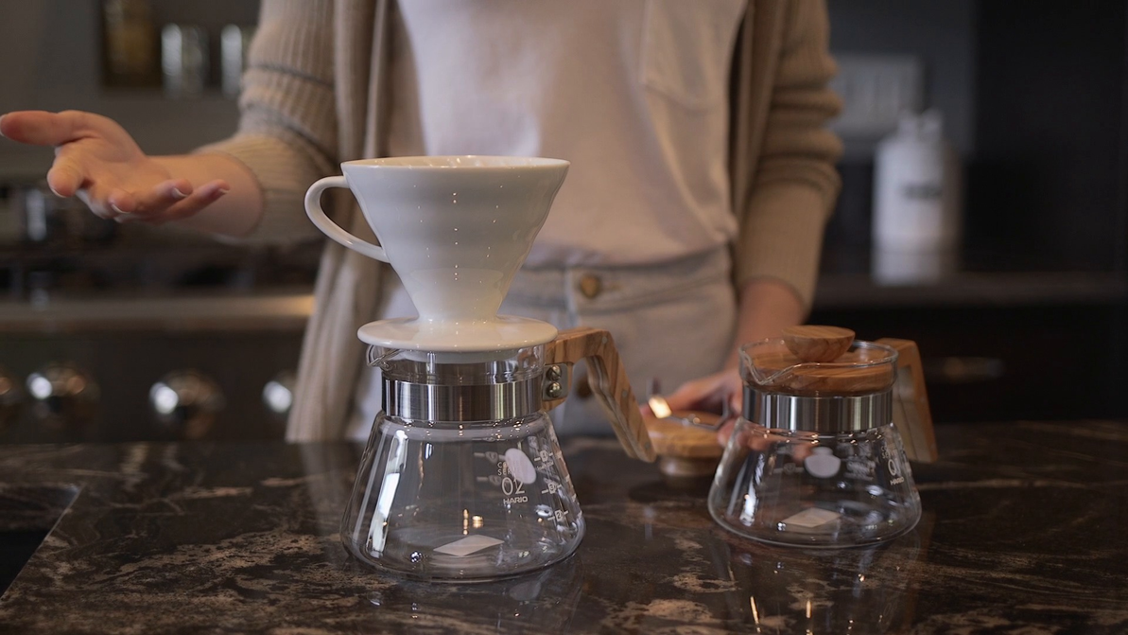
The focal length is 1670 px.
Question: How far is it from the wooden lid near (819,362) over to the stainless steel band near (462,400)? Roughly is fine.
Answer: Approx. 8 in.

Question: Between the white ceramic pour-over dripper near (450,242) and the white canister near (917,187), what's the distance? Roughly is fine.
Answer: Approx. 62 in.

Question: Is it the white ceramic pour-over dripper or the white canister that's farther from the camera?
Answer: The white canister.

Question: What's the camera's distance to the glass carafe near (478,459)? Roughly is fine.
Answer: Approx. 35 in.

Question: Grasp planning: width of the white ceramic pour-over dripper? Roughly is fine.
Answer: Approx. 5 in.

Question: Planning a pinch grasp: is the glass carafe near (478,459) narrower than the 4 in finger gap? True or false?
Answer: False.

